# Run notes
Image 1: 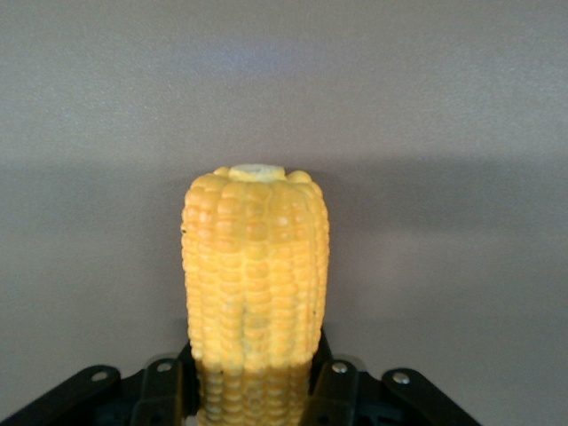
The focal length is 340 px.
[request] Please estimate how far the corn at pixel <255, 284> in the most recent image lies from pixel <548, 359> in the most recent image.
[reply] 14.2 centimeters
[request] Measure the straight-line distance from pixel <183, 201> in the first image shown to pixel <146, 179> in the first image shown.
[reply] 1.7 centimeters
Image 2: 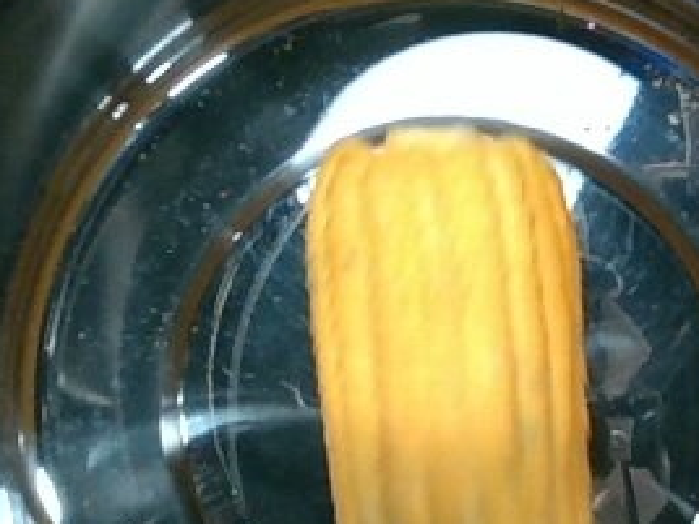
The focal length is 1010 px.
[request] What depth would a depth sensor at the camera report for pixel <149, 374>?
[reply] 24.1 centimeters
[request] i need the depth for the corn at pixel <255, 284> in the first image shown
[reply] 10.7 centimeters
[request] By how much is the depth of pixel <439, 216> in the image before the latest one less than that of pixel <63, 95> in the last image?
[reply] 5.9 centimeters
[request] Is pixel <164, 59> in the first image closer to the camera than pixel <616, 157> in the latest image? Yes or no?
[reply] yes
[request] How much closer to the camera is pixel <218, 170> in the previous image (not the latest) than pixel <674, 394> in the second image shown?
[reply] 10.0 centimeters
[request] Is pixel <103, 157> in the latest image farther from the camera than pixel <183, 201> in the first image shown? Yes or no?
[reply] yes
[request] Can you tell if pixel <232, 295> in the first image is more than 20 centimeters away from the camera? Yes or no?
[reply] no
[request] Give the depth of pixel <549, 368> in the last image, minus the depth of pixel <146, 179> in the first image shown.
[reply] 3.3 centimeters
